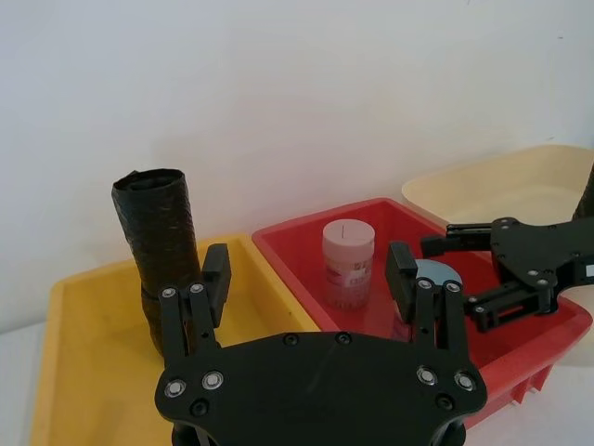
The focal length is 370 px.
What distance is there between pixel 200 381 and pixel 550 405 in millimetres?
308

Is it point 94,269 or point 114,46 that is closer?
point 114,46

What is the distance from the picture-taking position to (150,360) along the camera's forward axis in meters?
0.332

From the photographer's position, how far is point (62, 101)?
0.299 m

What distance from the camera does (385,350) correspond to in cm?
11.8

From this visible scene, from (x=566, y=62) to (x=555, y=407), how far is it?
538 millimetres

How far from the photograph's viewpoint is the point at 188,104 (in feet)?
1.152

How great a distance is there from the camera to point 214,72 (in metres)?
0.352

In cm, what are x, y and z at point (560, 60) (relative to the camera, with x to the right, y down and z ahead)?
(41.0, -25.3, 56.2)

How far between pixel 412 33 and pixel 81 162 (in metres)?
0.388

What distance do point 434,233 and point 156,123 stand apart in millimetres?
302

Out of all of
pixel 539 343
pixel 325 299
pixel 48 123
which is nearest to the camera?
pixel 539 343

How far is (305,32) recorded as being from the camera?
0.380 m

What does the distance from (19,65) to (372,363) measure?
1.087ft

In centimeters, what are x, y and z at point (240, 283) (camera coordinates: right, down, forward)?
(-6.2, 6.7, 41.2)

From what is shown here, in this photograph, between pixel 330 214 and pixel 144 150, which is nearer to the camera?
pixel 144 150

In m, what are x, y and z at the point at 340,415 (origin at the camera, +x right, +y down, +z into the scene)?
(0.012, 0.052, 0.099)

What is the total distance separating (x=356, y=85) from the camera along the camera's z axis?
0.434m

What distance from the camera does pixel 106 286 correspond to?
348 millimetres

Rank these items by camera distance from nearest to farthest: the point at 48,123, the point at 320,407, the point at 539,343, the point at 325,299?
the point at 320,407
the point at 539,343
the point at 48,123
the point at 325,299

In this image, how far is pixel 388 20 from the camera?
41.1cm

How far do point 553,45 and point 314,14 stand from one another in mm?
406

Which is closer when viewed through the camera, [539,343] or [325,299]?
[539,343]
